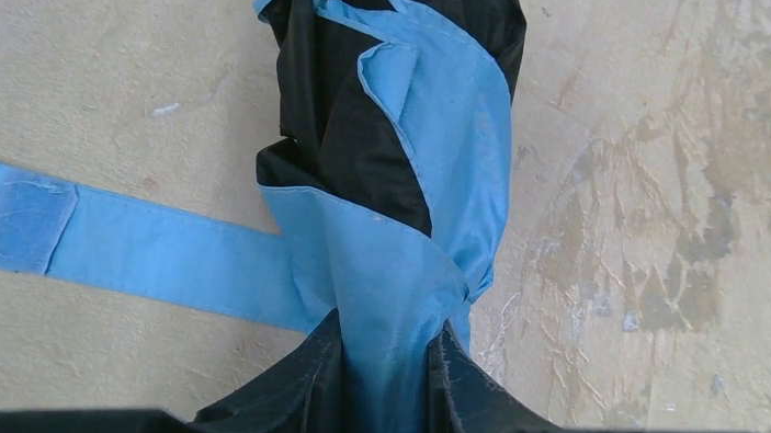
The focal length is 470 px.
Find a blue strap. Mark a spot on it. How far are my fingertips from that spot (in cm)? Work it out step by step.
Where the fingertips would meet: pixel (389, 325), depth: about 14.8 cm
Blue strap: pixel (34, 224), depth: about 14.4 cm
Ahead = object depth - fingertip depth = 14.4 - 14.8 = -0.4 cm
Right of the fingertips: about -11.0 cm
Down from the fingertips: about -3.1 cm
Straight-line distance = sqrt(ahead^2 + right^2 + down^2) = sqrt((-0.4)^2 + (-11.0)^2 + (-3.1)^2) = 11.4 cm
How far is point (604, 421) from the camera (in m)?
0.194
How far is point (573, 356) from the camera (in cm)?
19.3
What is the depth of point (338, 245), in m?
0.113
